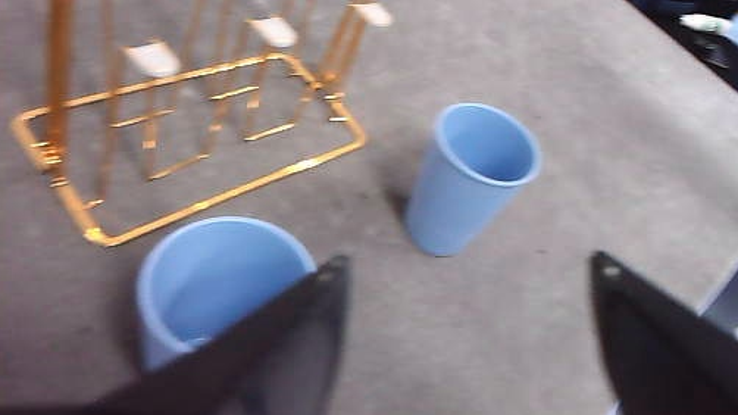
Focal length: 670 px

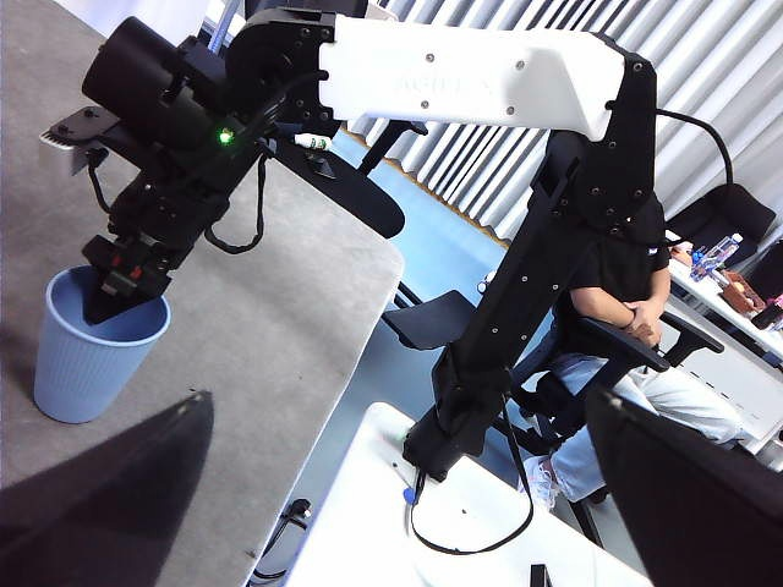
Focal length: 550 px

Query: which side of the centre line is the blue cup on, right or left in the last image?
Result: Left
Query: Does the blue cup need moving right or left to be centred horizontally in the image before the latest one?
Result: Left
